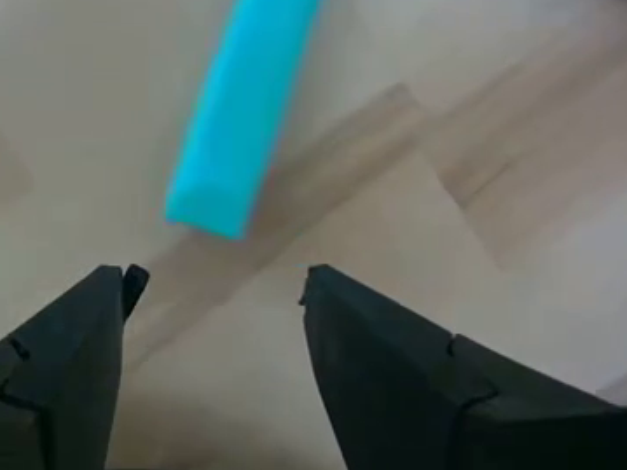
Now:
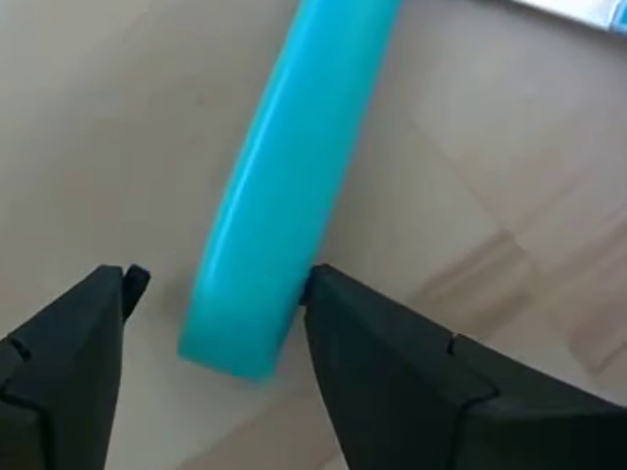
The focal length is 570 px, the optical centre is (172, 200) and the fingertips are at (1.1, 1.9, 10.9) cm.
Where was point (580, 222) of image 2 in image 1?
[459, 79]
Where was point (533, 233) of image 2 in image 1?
[422, 86]
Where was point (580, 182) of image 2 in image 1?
[461, 45]
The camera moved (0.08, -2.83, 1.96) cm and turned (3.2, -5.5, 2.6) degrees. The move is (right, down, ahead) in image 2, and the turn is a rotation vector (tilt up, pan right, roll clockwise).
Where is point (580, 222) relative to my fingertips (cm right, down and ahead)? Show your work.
In image 1: (459, 79)
Lens distortion: small
Without the rotation = (459, 79) rotated by (-3.2, 5.5, -2.6) degrees = (522, 92)
Disparity in y = 92 − 222 = -130 px
Pixels from centre = 92 − 200 = -108 px
Depth = (focal length × move down − pixels from centre × move ahead) / disparity = (570 × (-2.83) − (-108) × 1.96) / (-130) = (-1613.1 − (-211.68)) / (-130) = -1401.42 / (-130) = 10.8 cm
Right of the camera = (x − centre x) × depth / focal length = (580 − 172) × 10.8 / 570 = 7.7 cm
Down from the camera = (y − centre y) × depth / focal length = (222 − 200) × 10.8 / 570 = 0.4 cm
From the fingertips = (right, down, depth) − fingertips = (7.7, 0.4, 10.8) − (1.1, 1.9, 10.9) = (6.6, -1.5, -0.1) cm
Between the fingers? no
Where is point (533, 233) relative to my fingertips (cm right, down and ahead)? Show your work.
In image 1: (422, 86)
Lens distortion: small
Without the rotation = (422, 86) rotated by (-3.2, 5.5, -2.6) degrees = (482, 101)
Disparity in y = 101 − 233 = -132 px
Pixels from centre = 101 − 200 = -99 px
Depth = (focal length × move down − pixels from centre × move ahead) / disparity = (570 × (-2.83) − (-99) × 1.96) / (-132) = (-1613.1 − (-194.04)) / (-132) = -1419.06 / (-132) = 10.8 cm
Right of the camera = (x − centre x) × depth / focal length = (533 − 172) × 10.8 / 570 = 6.8 cm
Down from the camera = (y − centre y) × depth / focal length = (233 − 200) × 10.8 / 570 = 0.6 cm
From the fingertips = (right, down, depth) − fingertips = (6.8, 0.6, 10.8) − (1.1, 1.9, 10.9) = (5.7, -1.3, -0.1) cm
Between the fingers? no
